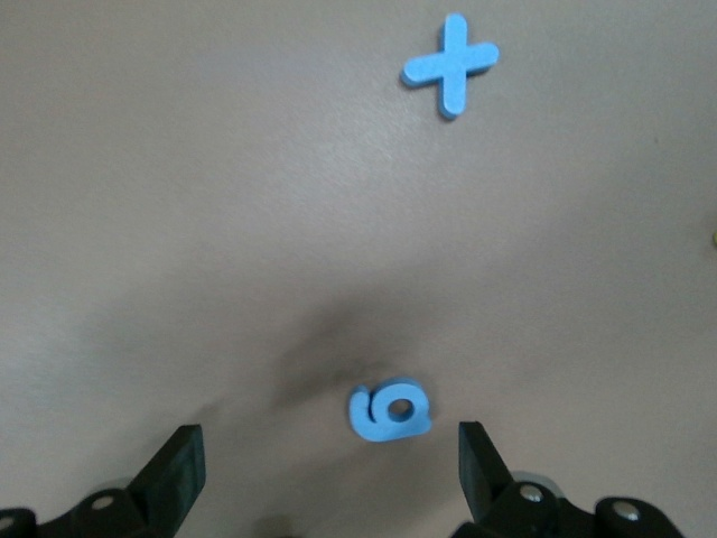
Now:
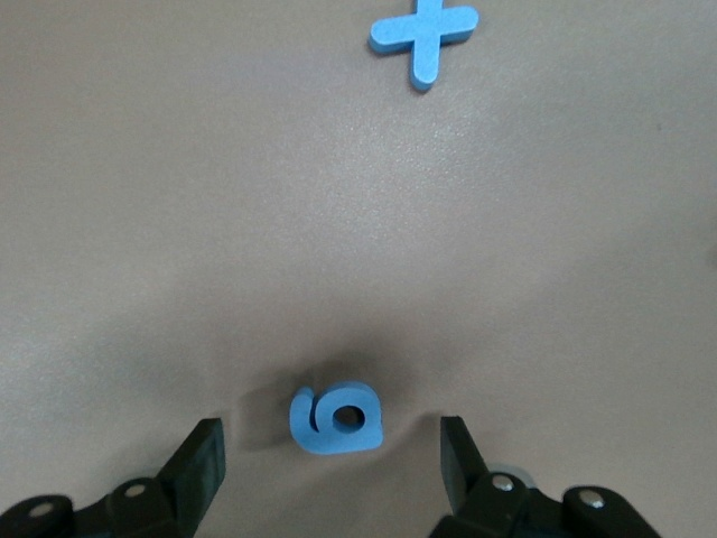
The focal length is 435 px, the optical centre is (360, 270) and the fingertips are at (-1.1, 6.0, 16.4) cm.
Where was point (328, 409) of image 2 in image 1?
[383, 403]
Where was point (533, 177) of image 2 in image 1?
[548, 191]
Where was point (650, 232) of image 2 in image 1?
[649, 232]
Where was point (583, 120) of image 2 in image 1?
[590, 138]
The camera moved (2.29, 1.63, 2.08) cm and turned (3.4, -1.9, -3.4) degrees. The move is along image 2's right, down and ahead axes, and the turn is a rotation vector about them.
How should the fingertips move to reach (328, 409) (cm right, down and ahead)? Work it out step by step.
In image 1: (383, 403)
Lens distortion: small
With the camera's turn undone = (383, 403) rotated by (-3.4, 1.9, 3.4) degrees = (389, 434)
Shift in x = 389 − 328 = 61 px
Pixels from centre = 389 − 360 = 29 px
Depth = (focal length × move right − pixels from centre × move ahead) ÷ shift = (435 × 2.29 − 29 × 2.08) ÷ 61 = (996.15 − 60.32) ÷ 61 = 935.83 ÷ 61 = 15.3 cm
Right of the camera = (x − centre x) × depth ÷ focal length = (328 − 360) × 15.3 ÷ 435 = -1.1 cm
Down from the camera = (y − centre y) × depth ÷ focal length = (409 − 270) × 15.3 ÷ 435 = 4.9 cm
From the fingertips = (right, down, depth) − fingertips = (-1.1, 4.9, 15.3) − (-1.1, 6.0, 16.4) = (0.0, -1.1, -1.1) cm
Between the fingers? maybe
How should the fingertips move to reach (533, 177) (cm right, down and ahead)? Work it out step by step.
In image 1: (548, 191)
Lens distortion: small
With the camera's turn undone = (548, 191) rotated by (-3.4, 1.9, 3.4) degrees = (567, 228)
Shift in y = 228 − 177 = 51 px
Pixels from centre = 228 − 270 = -42 px
Depth = (focal length × move down − pixels from centre × move ahead) ÷ shift = (435 × 1.63 − (-42) × 2.08) ÷ 51 = (709.05 − (-87.36)) ÷ 51 = 796.41 ÷ 51 = 15.6 cm
Right of the camera = (x − centre x) × depth ÷ focal length = (533 − 360) × 15.6 ÷ 435 = 6.2 cm
Down from the camera = (y − centre y) × depth ÷ focal length = (177 − 270) × 15.6 ÷ 435 = -3.3 cm
From the fingertips = (right, down, depth) − fingertips = (6.2, -3.3, 15.6) − (-1.1, 6.0, 16.4) = (7.3, -9.3, -0.8) cm
Between the fingers? no
